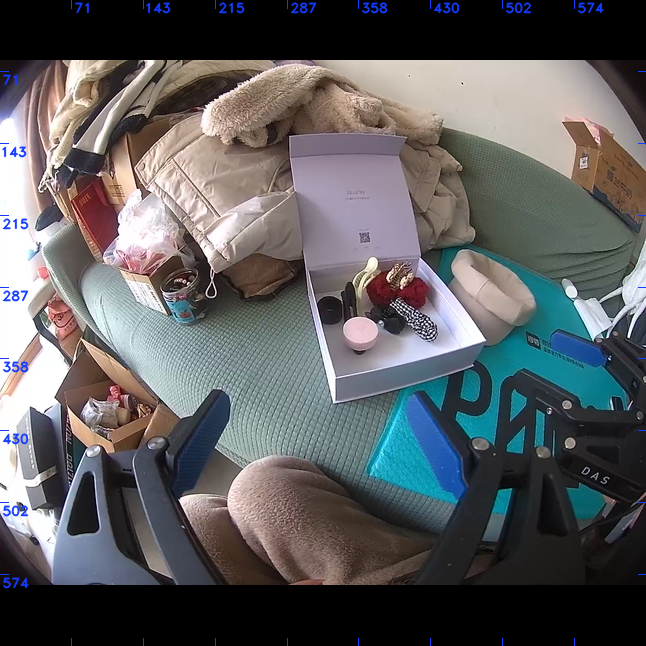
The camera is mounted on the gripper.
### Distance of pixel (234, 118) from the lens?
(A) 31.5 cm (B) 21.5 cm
(A) 31.5 cm

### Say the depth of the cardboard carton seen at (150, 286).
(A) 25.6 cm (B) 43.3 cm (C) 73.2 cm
(B) 43.3 cm

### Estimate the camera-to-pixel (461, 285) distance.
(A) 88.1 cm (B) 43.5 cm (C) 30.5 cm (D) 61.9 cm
(B) 43.5 cm

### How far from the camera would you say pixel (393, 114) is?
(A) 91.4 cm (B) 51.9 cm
(B) 51.9 cm

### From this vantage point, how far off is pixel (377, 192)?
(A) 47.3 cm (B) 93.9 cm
(A) 47.3 cm

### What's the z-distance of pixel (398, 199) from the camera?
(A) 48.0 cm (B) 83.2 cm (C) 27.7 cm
(A) 48.0 cm

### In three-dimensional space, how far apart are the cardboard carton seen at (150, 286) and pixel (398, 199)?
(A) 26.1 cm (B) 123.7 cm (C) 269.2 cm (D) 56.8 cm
(D) 56.8 cm

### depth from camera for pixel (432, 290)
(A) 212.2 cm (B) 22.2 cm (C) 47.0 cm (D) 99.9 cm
(C) 47.0 cm

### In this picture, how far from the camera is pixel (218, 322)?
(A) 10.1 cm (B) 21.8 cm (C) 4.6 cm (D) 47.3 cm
(D) 47.3 cm

